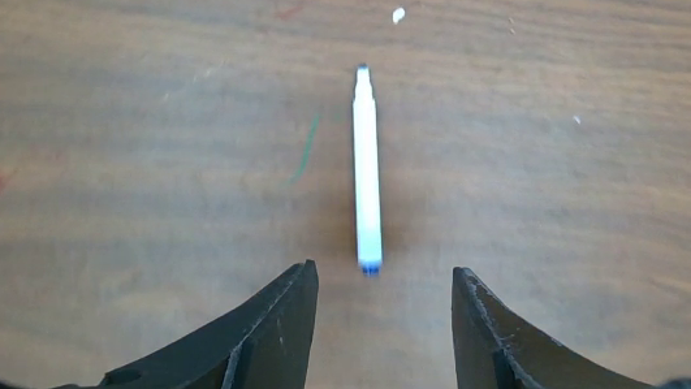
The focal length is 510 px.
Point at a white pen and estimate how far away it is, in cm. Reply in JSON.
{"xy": [366, 151], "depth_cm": 20.7}
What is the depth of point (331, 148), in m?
0.211
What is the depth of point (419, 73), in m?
0.212
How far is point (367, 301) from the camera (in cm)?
22.0
